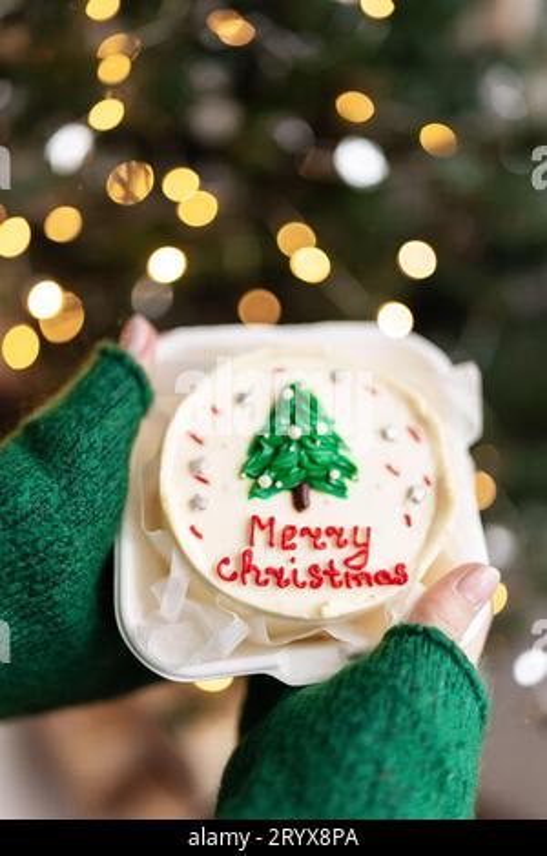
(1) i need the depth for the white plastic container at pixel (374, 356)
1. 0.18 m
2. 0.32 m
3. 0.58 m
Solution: 3
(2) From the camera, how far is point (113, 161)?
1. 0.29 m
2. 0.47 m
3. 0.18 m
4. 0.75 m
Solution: 4
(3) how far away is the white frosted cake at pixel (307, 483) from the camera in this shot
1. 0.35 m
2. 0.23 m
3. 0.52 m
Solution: 3
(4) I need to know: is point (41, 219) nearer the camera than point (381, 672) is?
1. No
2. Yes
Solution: 1
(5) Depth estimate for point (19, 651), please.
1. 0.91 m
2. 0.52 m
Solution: 2
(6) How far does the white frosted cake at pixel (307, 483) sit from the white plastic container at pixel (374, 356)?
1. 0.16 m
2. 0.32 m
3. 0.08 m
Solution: 3
